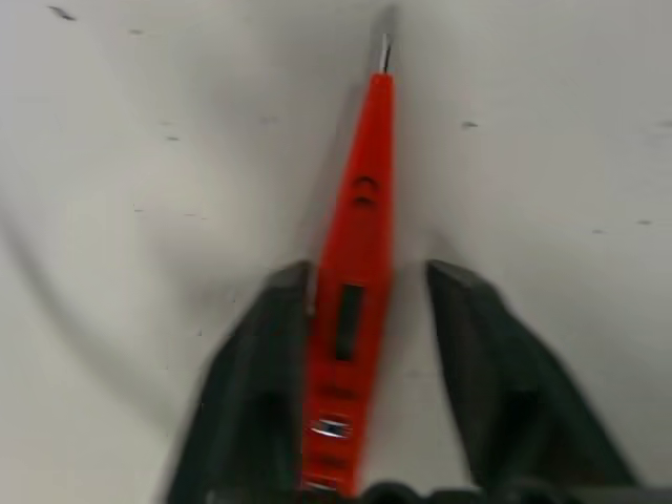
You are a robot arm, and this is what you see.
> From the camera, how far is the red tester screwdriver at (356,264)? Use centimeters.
10.0 cm
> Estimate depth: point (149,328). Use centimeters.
11.0 cm
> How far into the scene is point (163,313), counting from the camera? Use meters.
0.109 m
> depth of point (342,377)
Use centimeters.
10.1 cm
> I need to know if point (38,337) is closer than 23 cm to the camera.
yes
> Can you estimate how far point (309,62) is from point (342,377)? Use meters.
0.075 m
